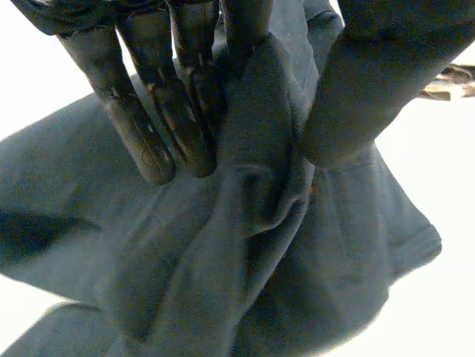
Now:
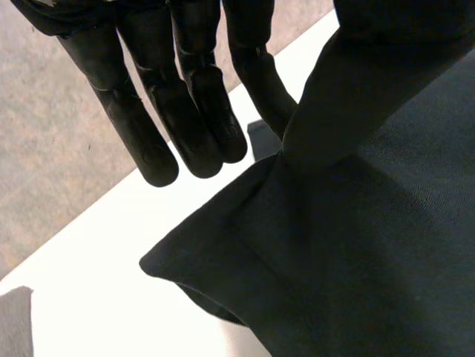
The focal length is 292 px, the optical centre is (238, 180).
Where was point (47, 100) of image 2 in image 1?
out of view
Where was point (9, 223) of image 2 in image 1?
out of view
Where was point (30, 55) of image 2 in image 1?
out of view
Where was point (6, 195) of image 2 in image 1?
out of view
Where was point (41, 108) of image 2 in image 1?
out of view
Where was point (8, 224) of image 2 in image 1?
out of view
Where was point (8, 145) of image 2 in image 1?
out of view
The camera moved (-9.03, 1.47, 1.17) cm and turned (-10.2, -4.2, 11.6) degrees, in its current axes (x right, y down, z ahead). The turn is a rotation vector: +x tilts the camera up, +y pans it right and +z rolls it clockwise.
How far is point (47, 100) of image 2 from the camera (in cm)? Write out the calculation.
Match in image 1: out of view, so can't triangulate
Depth ≈ 55.5 cm
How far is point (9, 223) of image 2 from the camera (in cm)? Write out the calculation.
Match in image 1: out of view, so can't triangulate
Depth ≈ 58.1 cm
